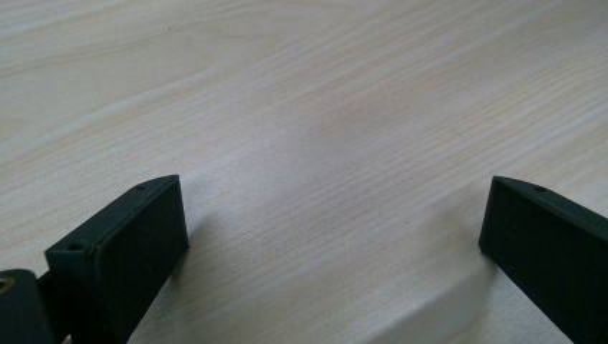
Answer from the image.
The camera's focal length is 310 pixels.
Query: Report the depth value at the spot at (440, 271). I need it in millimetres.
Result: 95 millimetres
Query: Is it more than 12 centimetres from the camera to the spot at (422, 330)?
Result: No
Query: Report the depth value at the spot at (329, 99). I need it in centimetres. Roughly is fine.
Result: 12 centimetres
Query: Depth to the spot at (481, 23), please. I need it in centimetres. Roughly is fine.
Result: 14 centimetres
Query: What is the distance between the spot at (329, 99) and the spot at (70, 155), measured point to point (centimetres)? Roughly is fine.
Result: 10 centimetres
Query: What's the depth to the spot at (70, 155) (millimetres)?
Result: 112 millimetres
